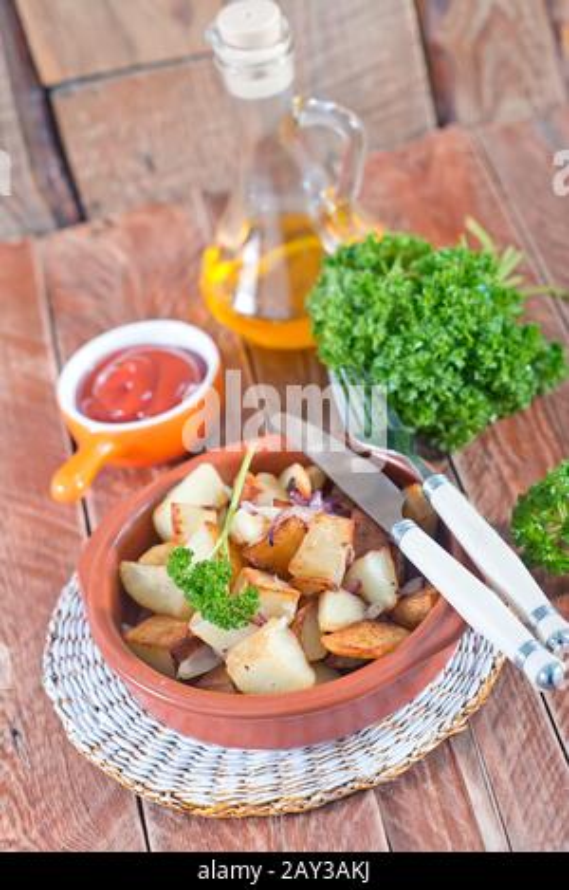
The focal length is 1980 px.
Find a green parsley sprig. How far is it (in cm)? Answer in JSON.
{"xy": [217, 574], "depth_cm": 84.3}
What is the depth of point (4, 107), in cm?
124.5
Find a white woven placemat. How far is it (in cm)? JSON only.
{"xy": [238, 769], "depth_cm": 85.9}
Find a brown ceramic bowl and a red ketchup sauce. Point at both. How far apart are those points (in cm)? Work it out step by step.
Brown ceramic bowl: pixel (266, 708), depth ≈ 82.3 cm
Red ketchup sauce: pixel (139, 384), depth ≈ 103.1 cm
Offset in the image plane ≈ 15.7 cm
Depth offset = 103.1 - 82.3 = 20.8 cm
Distance = √(offset in the image plane² + depth offset²) = √(15.7² + 20.8²) = 26.1 cm
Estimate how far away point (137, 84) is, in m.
1.27
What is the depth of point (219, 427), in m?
1.03
